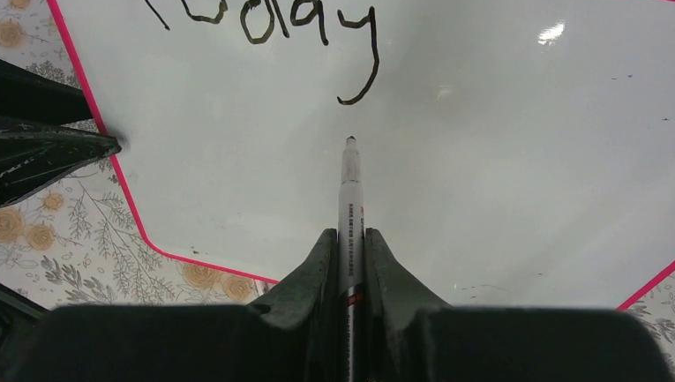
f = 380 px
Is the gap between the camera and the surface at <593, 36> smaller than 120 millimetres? nope
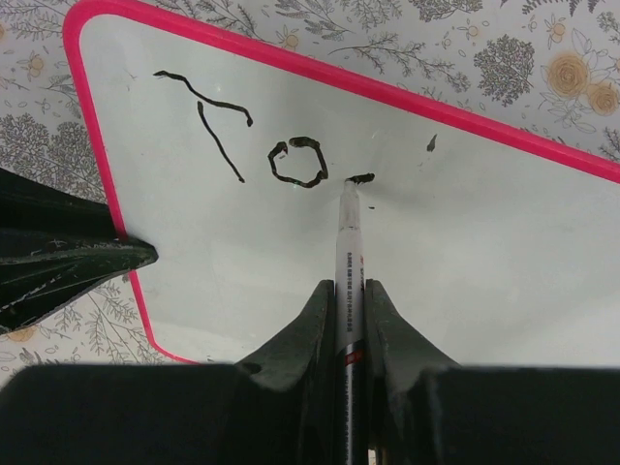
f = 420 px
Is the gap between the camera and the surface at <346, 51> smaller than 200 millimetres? nope
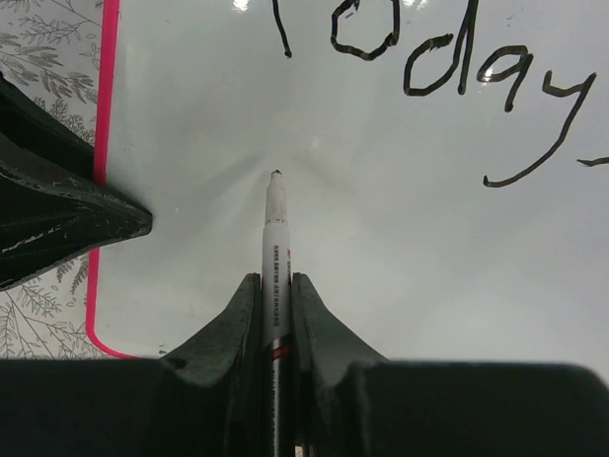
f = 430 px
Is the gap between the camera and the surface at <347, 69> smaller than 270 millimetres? yep
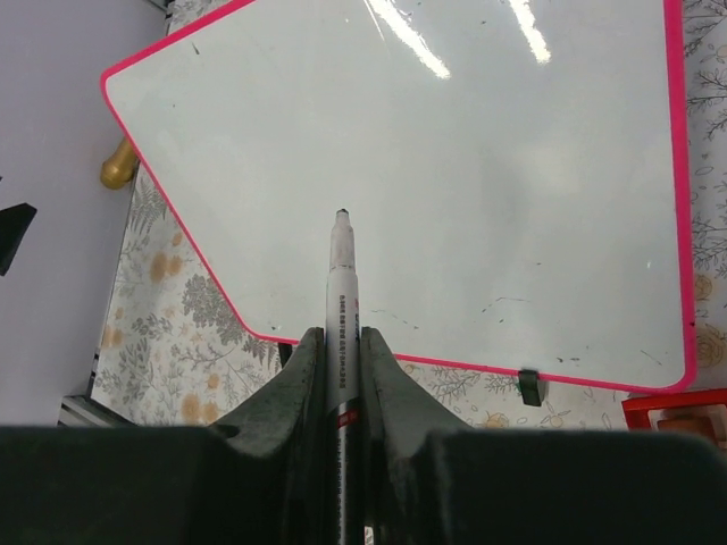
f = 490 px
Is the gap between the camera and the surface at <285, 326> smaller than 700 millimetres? yep
